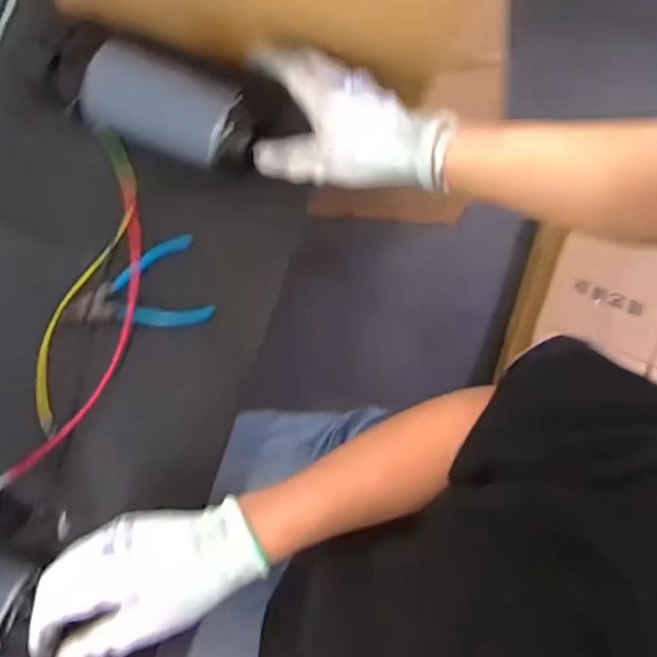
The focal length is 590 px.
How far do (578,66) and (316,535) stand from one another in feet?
4.11

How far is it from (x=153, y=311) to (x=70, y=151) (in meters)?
0.17

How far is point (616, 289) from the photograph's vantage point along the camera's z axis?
1.23 m

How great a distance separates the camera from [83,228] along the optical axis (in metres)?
0.58

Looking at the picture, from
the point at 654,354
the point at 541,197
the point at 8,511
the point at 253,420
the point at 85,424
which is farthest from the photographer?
the point at 654,354

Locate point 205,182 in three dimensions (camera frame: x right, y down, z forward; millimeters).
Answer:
(-118, -141, 567)

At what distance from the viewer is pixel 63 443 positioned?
0.53m

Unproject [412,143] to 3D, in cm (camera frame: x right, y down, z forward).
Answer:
(5.8, -12.8, 40.8)

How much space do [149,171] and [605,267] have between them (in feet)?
3.29

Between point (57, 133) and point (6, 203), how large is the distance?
0.267 ft

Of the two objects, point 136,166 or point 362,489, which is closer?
point 362,489

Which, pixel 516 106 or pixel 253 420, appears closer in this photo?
pixel 253 420

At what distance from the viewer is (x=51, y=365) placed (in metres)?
0.54

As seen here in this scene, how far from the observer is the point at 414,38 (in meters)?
0.40

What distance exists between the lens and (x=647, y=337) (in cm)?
124.7

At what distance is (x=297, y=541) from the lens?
43.3cm

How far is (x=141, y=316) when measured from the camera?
0.55m

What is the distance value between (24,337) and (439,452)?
404 mm

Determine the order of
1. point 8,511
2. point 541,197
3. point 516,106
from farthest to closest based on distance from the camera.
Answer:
point 516,106 > point 8,511 > point 541,197

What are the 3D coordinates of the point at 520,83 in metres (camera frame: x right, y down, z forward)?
(0.461, -0.588, 1.412)

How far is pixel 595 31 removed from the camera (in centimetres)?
123.6

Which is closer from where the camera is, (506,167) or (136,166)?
(506,167)

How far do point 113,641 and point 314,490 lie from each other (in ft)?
0.56
